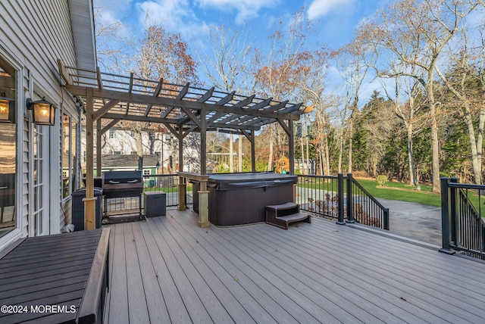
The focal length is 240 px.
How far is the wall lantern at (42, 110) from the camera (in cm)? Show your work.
Opposite edges: (27, 108), (55, 108)
Real span ~ 29.9 cm
Apparent span = 55 - 27 = 28 px
Depth = focal length * real span / apparent span = 240 * 29.9 / 28 = 256.3 cm
